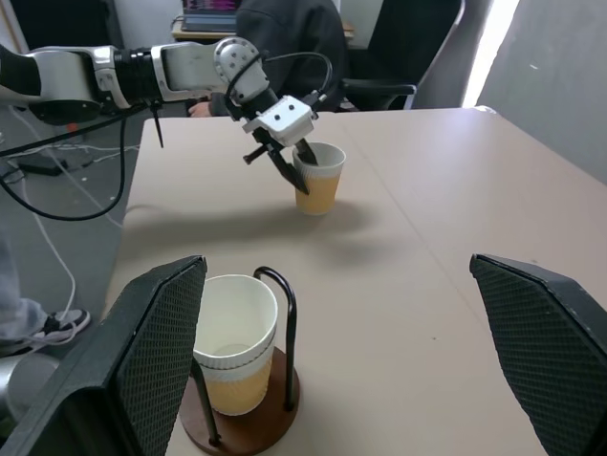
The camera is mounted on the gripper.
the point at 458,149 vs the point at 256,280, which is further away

The point at 458,149

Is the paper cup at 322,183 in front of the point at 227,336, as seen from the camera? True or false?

False

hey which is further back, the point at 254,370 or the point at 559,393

The point at 254,370

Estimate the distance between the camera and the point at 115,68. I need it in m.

0.409 metres

